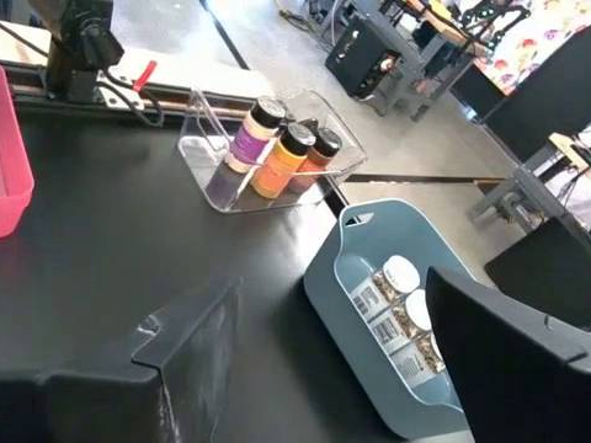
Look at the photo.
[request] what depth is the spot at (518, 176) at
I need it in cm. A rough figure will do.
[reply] 276 centimeters.
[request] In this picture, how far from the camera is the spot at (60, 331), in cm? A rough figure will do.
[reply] 35 centimeters.
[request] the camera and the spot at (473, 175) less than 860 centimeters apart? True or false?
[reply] True.
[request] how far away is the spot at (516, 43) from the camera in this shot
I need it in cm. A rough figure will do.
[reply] 446 centimeters.
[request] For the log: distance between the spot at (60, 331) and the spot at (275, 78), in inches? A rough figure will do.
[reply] 112 inches.
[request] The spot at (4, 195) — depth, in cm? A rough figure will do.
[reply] 40 centimeters.
